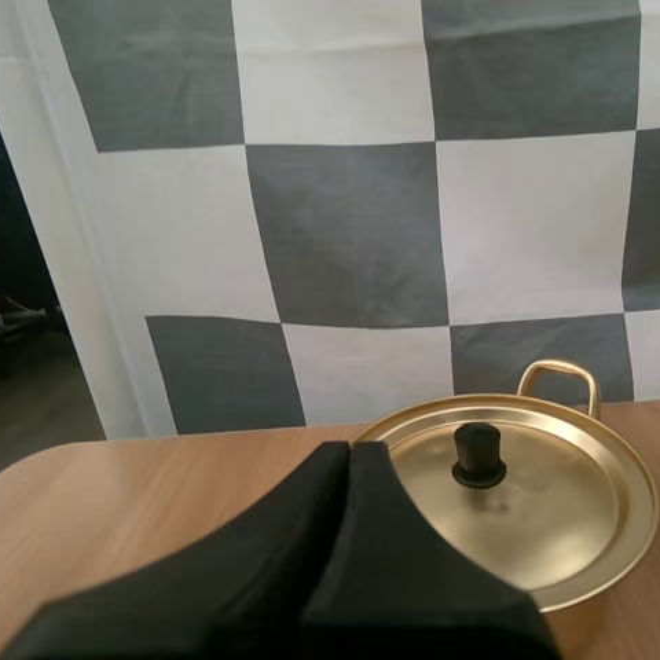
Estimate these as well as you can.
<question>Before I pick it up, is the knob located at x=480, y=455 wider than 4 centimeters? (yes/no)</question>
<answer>No</answer>
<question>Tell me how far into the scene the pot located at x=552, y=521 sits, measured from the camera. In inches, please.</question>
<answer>The camera is 9.7 inches from the pot located at x=552, y=521.</answer>
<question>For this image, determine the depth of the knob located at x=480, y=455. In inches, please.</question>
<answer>It's 10.4 inches away.</answer>
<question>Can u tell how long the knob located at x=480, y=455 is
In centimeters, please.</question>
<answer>Roughly 3.3 centimeters.</answer>
